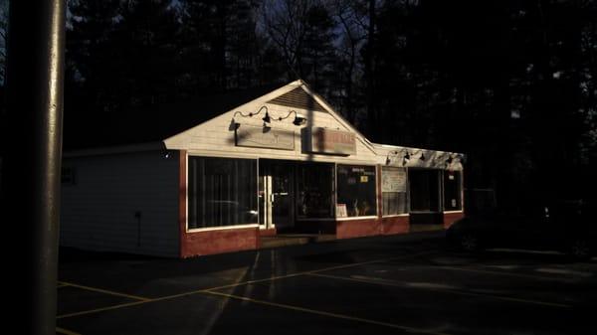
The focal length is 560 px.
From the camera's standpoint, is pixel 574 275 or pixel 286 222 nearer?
pixel 574 275

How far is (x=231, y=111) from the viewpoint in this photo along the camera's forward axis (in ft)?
51.3

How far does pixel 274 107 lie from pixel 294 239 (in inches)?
163

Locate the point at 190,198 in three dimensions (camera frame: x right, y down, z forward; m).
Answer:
(-2.79, 0.80, 14.40)

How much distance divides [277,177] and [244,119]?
3.88 m

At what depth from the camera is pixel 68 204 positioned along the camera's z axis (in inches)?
682

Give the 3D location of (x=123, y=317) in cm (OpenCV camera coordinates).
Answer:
(-241, 207, 768)

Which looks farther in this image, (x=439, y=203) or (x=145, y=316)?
(x=439, y=203)

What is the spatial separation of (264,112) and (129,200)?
15.1 ft

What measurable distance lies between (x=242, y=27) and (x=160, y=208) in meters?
28.1

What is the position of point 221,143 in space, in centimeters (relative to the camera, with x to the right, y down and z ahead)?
(-211, -65, 1527)

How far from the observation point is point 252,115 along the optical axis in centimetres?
1623

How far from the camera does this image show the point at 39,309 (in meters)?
1.57

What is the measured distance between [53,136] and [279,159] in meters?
15.4

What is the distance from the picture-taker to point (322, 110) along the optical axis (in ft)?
62.2

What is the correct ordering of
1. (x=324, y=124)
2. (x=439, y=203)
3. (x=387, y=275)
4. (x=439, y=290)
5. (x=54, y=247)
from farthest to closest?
(x=439, y=203)
(x=324, y=124)
(x=387, y=275)
(x=439, y=290)
(x=54, y=247)

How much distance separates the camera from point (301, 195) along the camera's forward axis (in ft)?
65.8

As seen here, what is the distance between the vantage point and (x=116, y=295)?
30.7 feet

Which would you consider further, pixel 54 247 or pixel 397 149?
pixel 397 149

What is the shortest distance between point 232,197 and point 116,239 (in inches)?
139

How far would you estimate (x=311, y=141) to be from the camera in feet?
58.5

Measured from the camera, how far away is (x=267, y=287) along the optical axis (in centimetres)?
1002

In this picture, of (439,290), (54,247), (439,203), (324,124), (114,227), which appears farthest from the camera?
(439,203)
